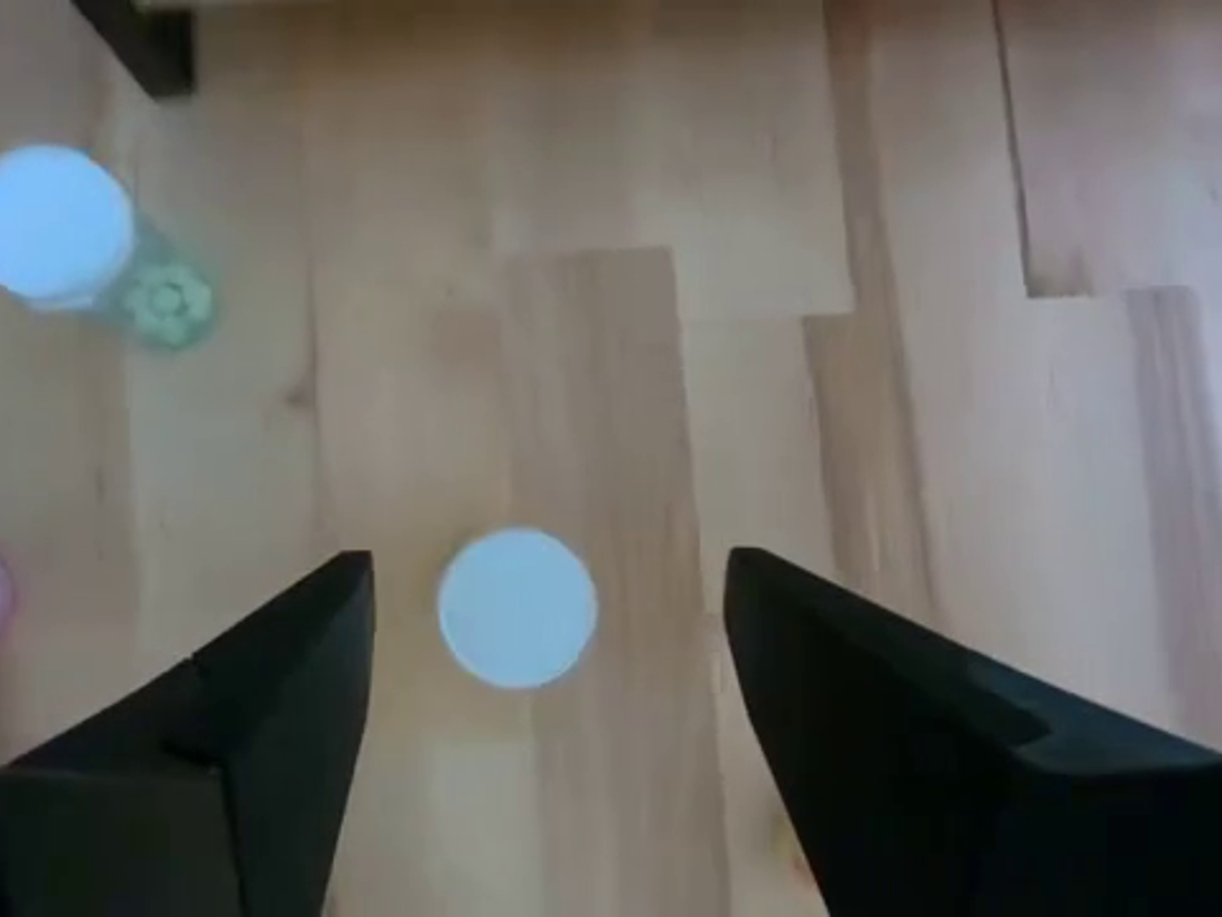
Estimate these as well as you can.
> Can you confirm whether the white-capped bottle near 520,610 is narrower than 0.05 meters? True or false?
true
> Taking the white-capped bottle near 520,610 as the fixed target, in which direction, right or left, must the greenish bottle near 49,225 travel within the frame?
right
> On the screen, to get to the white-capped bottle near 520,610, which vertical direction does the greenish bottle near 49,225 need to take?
down
